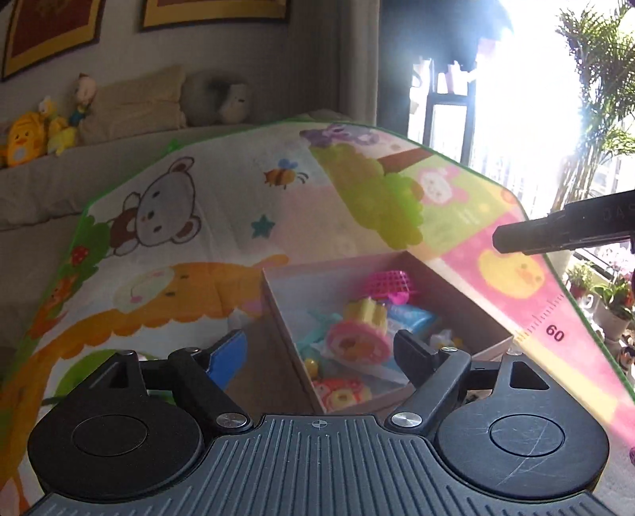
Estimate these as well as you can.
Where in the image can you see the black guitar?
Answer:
Black guitar not found
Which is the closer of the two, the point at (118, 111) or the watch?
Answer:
Watch not visible
Please compute the straight-line distance between the point at (443, 147) and the point at (187, 77).
Answer:
279.7 centimeters
Ranking the point at (244, 495) and the pink basket by distance from the camera, which comes out farther?
Answer:
The pink basket
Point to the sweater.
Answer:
No sweater in this image
How far off is the point at (528, 206) from the blue packet at pixel (412, 320)?
Answer:
251.8 centimeters
Give the pixel coordinates of a cartoon play mat.
Answer:
(238, 206)
